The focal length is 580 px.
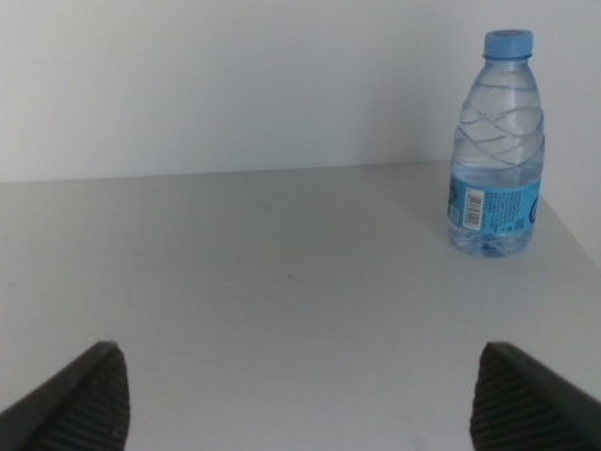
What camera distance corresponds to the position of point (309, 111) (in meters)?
0.617

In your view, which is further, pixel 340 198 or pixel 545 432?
pixel 340 198

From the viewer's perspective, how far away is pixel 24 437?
0.254 ft

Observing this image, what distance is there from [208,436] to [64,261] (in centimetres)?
25.1

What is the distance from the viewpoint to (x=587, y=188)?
2.185 feet

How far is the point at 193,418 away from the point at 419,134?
1.373ft

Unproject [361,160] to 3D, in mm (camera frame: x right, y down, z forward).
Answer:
(68, -73, 648)

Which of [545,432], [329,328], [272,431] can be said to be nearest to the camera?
[545,432]

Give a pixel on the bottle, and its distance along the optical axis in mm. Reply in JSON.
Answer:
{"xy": [498, 148], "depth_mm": 416}

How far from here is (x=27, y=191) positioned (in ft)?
2.082

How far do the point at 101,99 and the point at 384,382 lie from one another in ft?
1.411

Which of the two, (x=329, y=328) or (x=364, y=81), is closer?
(x=329, y=328)

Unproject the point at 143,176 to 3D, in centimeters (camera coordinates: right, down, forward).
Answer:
(-18.1, -5.6, 65.4)

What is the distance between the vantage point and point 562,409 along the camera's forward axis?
3.54 inches

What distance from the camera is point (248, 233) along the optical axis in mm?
522

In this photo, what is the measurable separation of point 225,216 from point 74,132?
0.209 meters

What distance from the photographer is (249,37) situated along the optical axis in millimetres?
574

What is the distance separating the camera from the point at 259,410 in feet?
1.070
